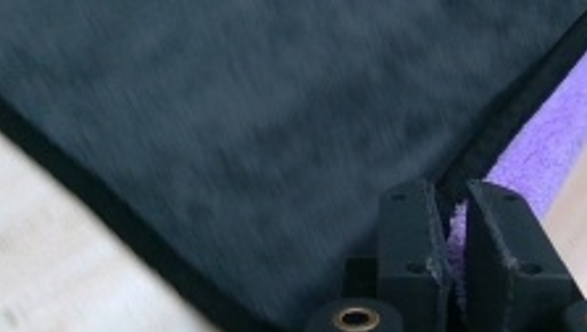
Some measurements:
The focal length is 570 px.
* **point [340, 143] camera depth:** 221 mm.
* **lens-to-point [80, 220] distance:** 195 mm.
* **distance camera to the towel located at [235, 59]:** 246 mm.
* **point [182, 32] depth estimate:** 253 mm.
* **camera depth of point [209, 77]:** 238 mm.
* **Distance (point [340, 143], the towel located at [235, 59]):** 60 mm.
